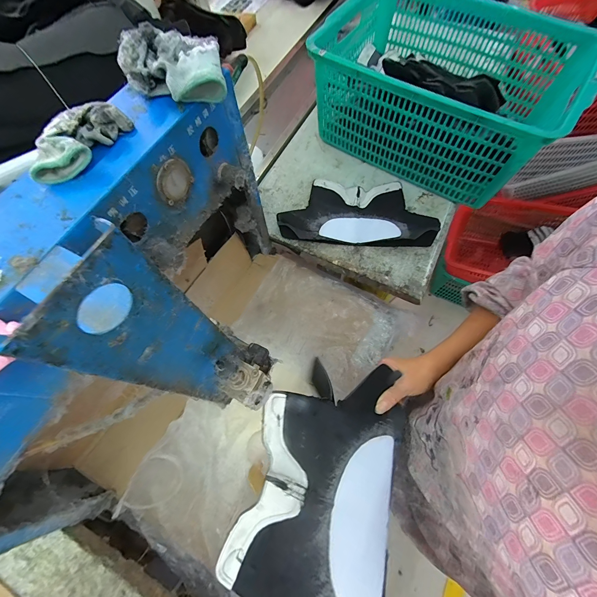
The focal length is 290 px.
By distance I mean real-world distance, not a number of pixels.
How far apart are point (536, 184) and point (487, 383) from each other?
1.353 metres

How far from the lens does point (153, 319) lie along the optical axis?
0.520 feet

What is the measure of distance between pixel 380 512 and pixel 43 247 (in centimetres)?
48.2

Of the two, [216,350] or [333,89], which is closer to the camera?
[216,350]

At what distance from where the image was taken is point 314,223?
27.73 inches

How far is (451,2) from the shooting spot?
723 mm

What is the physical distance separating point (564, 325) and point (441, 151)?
0.579 m

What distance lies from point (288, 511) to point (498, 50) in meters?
1.147

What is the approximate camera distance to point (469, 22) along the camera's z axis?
77.2 cm

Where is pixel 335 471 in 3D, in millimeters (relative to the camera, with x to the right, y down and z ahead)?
(49, 230, 379)

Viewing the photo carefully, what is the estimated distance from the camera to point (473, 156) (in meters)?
0.614

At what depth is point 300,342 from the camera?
68.6cm

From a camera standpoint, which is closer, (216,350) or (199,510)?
(216,350)

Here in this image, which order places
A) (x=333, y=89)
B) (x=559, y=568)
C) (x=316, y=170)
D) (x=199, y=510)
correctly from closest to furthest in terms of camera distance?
(x=559, y=568) → (x=199, y=510) → (x=333, y=89) → (x=316, y=170)

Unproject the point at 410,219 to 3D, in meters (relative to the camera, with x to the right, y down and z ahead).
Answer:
(0.267, -0.188, 0.682)

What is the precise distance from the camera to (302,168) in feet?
2.649

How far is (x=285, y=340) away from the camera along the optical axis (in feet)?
2.283

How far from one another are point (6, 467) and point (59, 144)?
0.368 m

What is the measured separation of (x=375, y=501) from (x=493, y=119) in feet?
2.196

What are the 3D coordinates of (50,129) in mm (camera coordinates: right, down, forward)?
(-264, -180, 303)

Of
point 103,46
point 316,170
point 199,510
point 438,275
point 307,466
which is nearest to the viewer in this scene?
point 307,466

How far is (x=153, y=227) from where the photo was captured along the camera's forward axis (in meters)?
0.381

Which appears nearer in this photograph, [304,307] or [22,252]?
[22,252]
